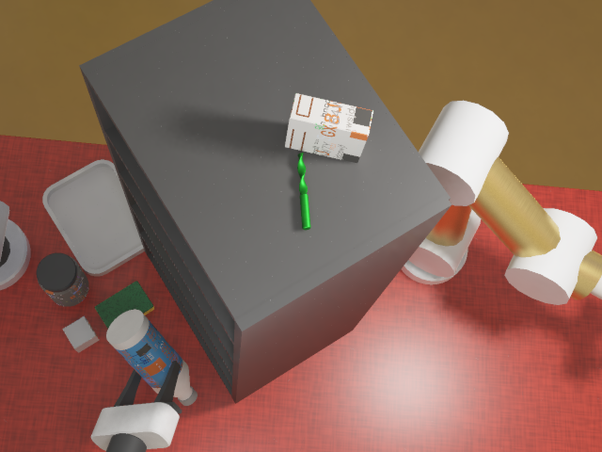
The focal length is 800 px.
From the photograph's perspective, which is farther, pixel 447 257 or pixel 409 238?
pixel 447 257

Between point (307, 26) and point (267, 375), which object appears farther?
point (267, 375)

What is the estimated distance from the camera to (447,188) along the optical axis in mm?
1155

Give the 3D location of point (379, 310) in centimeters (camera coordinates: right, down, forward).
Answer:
(14.7, 15.7, 150.0)

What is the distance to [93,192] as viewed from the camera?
1.520 metres

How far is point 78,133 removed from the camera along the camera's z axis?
2333 millimetres

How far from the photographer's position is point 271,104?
0.844 meters

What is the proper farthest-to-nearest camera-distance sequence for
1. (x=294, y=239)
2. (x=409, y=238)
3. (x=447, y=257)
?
1. (x=447, y=257)
2. (x=409, y=238)
3. (x=294, y=239)

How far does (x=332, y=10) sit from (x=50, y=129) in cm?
93.9

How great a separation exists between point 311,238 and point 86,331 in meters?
0.731

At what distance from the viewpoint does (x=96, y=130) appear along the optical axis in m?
2.340

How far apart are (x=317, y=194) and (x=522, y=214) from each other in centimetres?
47.8

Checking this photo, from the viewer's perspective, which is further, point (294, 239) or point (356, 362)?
point (356, 362)

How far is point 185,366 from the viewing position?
50.53 inches

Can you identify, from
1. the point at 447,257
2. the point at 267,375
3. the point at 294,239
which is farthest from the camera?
the point at 447,257

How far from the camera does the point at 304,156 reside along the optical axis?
82.9cm

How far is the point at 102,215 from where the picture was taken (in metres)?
1.508

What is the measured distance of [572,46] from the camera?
2.569m

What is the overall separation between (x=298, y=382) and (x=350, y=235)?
0.697 m

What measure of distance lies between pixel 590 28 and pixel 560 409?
1.555 metres

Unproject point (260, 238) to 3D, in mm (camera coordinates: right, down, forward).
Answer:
(-41, 13, 798)

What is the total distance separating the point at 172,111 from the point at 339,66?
7.27 inches

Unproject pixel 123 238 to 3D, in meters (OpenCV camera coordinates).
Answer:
(-0.330, 0.024, 1.498)
